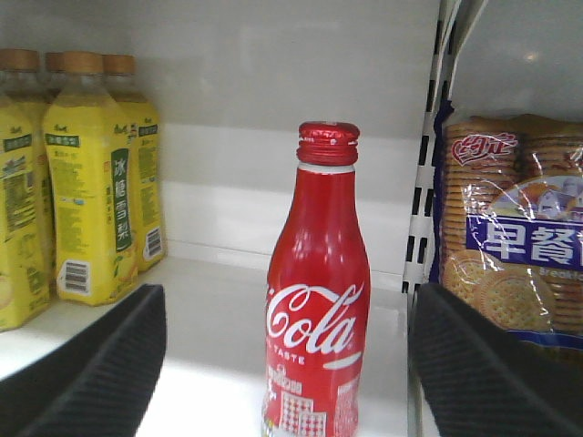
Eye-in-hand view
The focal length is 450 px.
(1) Does a push to the right in the image carry the cracker pack away from or toward the coke?
Solution: Away from.
(2) To slide the cracker pack away from the coke, which way should I push it, right or left, from the camera's view?
Solution: Right.
(3) If you set aside whichever of the coke and the cracker pack is farther from the camera, is the cracker pack what remains?
Solution: No.
(4) Under the rule 'ignore the coke unless it is the nearer of it and the cracker pack to the lens', is the coke ignored?
Solution: No.
